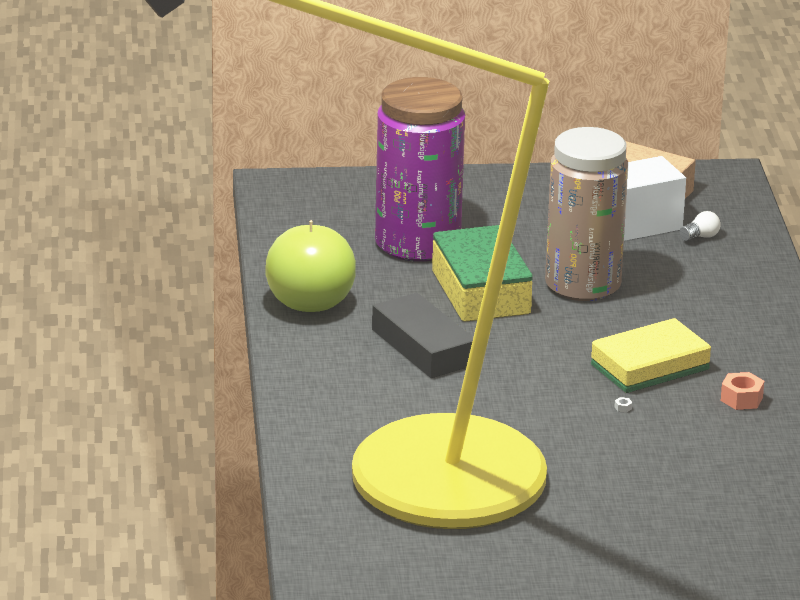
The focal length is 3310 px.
The bulb at column 701, row 226 has a depth from the camera of 3.04 meters.
The picture puts the jar at column 586, row 214 at a depth of 2.90 meters.
From the viewpoint of this photo, pixel column 159, row 260 is 4.69 meters away.
